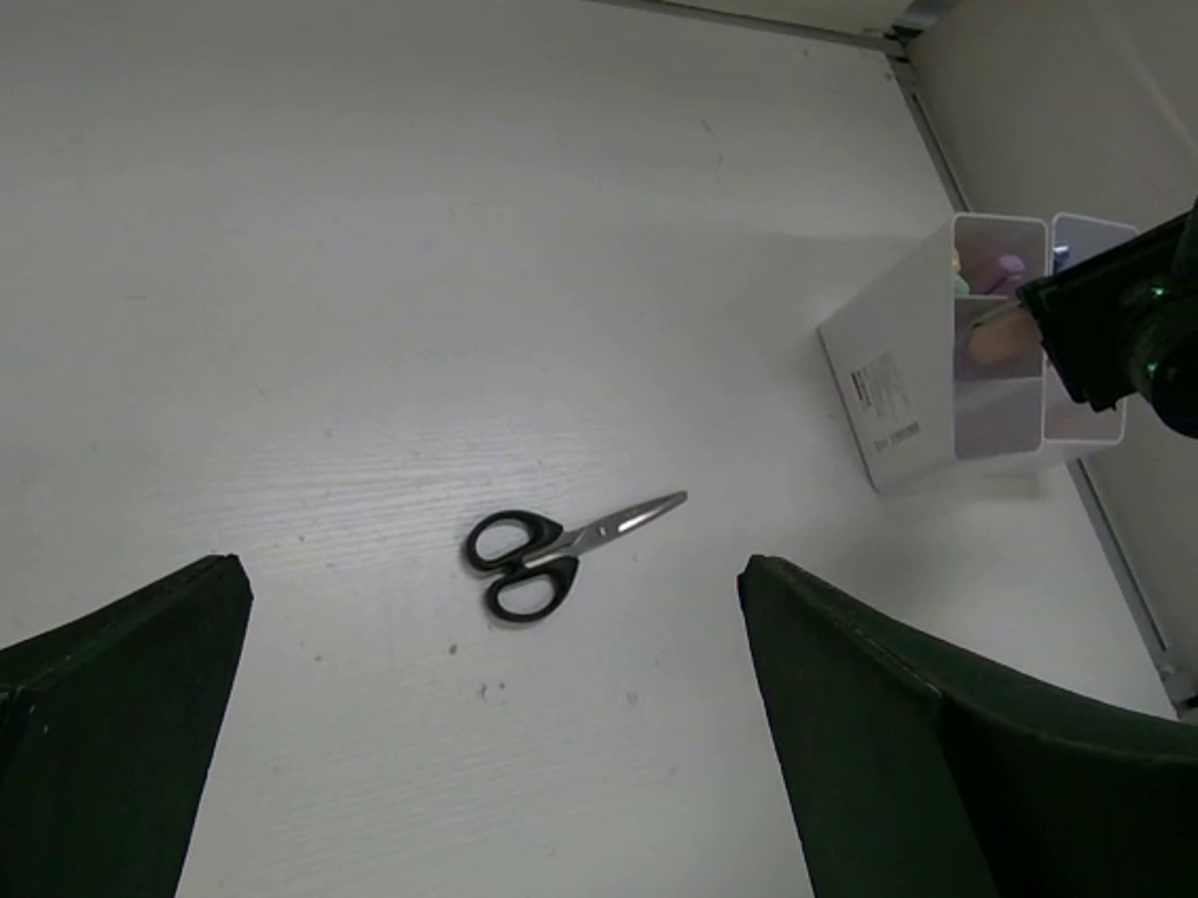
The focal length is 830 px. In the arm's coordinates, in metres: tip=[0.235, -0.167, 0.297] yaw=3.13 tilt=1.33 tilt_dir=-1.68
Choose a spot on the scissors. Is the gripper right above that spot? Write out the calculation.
Scissors: at (547, 555)
Going straight down, the gripper lands at: (293, 745)
Gap right in the picture: about 0.129 m
Gap up in the picture: about 0.109 m
Picture right, in the arm's axes = (cos(yaw), sin(yaw)) = (cos(3.13), sin(3.13)) = (-1.000, 0.012)
Picture up, in the arm's axes = (-sin(yaw), cos(yaw)) = (-0.012, -1.000)
Move = gap right * picture right + gap up * picture up = 0.129 * (-1.000, 0.012) + 0.109 * (-0.012, -1.000) = (-0.130, -0.107) m
Goal = tip + move = (0.235, -0.167) + (-0.130, -0.107) = (0.105, -0.274) m
Length of the move = sqrt((-0.130)^2 + (-0.107)^2) = 0.168 m
Lined up (within 0.02 m)? 0.168 >= 0.02, so no
